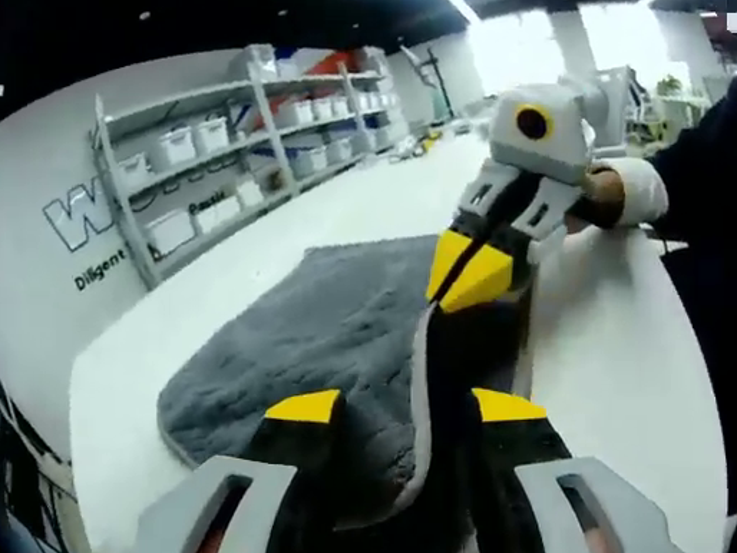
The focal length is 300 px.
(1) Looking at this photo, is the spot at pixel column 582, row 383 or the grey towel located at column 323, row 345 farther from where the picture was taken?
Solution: The grey towel located at column 323, row 345.
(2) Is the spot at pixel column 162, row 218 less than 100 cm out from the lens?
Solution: No.
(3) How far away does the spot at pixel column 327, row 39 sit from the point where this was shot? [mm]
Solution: 3594 mm.
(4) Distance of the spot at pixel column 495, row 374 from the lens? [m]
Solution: 0.175 m.
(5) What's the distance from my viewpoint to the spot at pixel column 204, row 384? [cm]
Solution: 25.5 cm.
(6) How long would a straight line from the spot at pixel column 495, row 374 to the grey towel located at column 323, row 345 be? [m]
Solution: 0.142 m.
